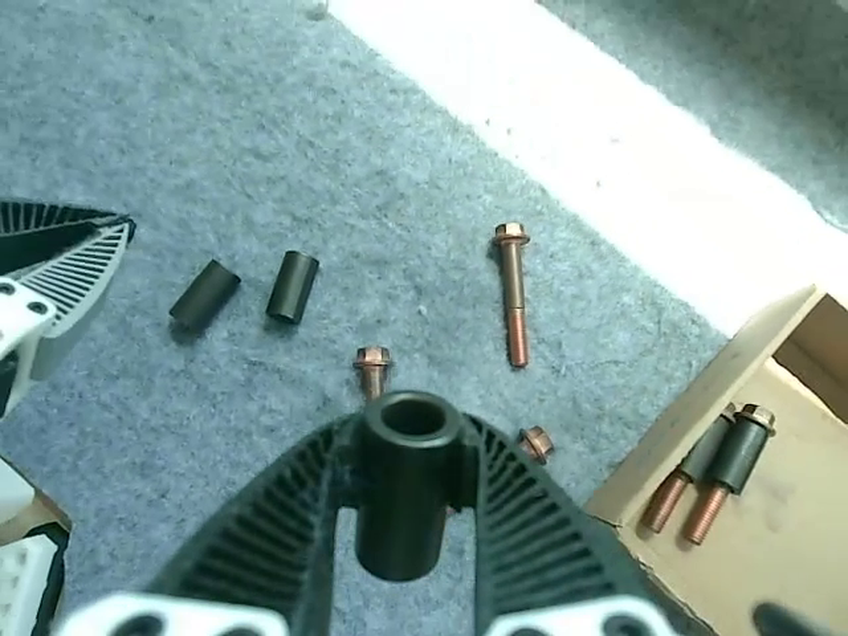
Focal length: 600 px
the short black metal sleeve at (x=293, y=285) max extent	34 mm
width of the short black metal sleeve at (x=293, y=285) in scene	17 mm
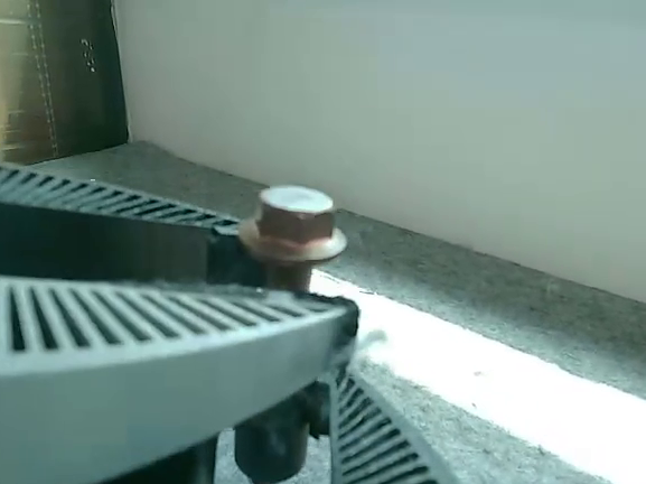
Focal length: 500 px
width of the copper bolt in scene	17 mm
